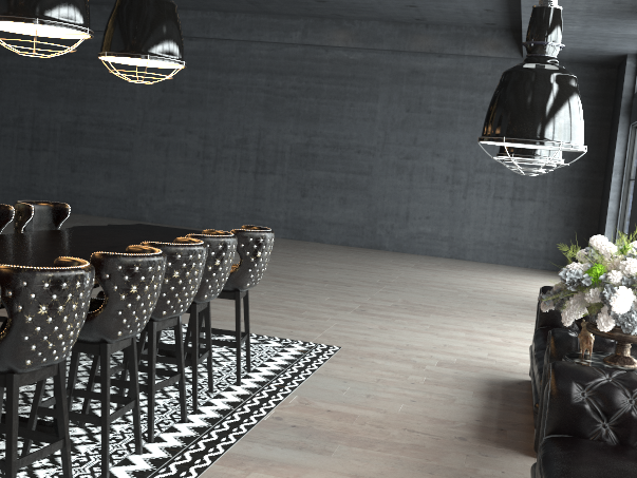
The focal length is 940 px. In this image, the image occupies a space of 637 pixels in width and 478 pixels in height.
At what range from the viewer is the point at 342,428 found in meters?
5.74

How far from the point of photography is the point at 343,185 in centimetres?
1826

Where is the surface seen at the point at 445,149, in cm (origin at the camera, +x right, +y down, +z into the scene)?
(239, -170, 1781)

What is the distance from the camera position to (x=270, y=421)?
226 inches

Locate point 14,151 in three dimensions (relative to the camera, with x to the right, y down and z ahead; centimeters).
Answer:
(-650, -187, 1975)

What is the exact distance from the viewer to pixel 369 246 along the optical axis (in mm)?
18223

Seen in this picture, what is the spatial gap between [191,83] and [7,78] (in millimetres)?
4164

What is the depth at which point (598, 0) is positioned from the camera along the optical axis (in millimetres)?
11241

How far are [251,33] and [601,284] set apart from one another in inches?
572

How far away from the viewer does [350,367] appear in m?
7.48

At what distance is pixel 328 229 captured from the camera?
1837 centimetres

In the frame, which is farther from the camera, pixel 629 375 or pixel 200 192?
pixel 200 192

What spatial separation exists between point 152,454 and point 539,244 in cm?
1363

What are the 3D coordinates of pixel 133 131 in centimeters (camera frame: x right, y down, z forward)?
(-381, -222, 1912)

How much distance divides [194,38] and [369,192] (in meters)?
4.71

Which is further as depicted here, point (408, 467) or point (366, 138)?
point (366, 138)

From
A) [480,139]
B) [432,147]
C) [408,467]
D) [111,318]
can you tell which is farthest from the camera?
[432,147]

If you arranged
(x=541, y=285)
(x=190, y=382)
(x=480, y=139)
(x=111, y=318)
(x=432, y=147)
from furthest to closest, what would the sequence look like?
(x=432, y=147), (x=541, y=285), (x=190, y=382), (x=111, y=318), (x=480, y=139)

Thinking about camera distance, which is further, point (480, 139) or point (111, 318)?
point (111, 318)

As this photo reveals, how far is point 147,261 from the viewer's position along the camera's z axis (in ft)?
14.4

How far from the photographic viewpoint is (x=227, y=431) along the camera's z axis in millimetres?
5420

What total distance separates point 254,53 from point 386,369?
39.6 feet

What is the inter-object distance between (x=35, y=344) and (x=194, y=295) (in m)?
2.11
